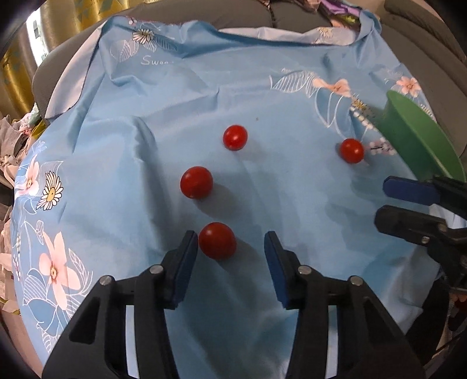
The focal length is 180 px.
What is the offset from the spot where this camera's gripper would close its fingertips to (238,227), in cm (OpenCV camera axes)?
(0.3, -0.4, 2.0)

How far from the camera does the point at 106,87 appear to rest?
0.857ft

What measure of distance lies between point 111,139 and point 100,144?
0.024m

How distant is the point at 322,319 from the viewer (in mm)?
45

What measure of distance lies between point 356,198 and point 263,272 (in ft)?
0.422

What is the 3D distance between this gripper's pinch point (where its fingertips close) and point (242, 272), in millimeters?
30

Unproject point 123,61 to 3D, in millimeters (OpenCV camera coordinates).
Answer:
(-257, -300, 272)

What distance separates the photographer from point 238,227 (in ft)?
0.491

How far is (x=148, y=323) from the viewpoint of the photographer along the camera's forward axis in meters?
0.044

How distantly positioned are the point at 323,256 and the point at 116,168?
21.5cm

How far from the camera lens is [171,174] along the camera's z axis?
173 millimetres

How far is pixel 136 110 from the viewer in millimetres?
211

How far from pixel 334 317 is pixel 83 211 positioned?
257mm

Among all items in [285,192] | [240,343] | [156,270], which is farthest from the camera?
[285,192]

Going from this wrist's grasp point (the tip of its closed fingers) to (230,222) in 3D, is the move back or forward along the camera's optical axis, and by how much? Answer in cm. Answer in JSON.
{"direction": "forward", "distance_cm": 2.1}

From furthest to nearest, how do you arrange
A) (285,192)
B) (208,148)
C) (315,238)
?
1. (208,148)
2. (285,192)
3. (315,238)

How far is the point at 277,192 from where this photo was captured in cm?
16.7

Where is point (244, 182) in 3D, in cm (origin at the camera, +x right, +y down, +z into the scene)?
(1.0, -0.8, 17.3)

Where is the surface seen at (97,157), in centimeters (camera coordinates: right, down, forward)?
(-16.6, -4.0, 16.8)

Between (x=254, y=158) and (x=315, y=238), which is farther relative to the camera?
(x=254, y=158)

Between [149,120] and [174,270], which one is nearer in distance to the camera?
[174,270]

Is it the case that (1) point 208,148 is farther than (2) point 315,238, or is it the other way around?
(1) point 208,148

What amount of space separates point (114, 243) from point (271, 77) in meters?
0.289

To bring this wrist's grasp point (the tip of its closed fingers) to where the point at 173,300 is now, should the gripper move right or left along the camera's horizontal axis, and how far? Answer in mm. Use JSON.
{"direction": "left", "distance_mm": 26}

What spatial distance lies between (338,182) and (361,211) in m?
0.042

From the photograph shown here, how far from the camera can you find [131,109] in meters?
0.217

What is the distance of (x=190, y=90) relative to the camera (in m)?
0.198
